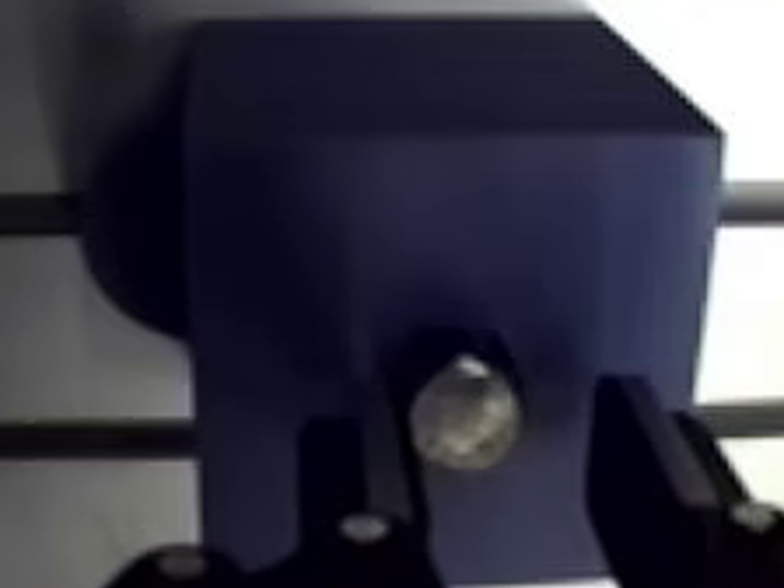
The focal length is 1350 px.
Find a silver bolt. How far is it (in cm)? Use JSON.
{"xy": [467, 404], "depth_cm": 18.2}
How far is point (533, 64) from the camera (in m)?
0.206
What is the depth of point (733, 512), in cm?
13.7
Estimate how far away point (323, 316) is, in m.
0.184
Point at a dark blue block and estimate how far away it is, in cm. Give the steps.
Pixel: (449, 169)
Endpoints: (187, 302), (701, 302)
Size in pixels = 701 - 187 = 514 px
Physical size ~ 7.2 cm
Distance from the camera = focal length * physical size / size in pixels = 1350 * 7.2 / 514 = 18.9 cm
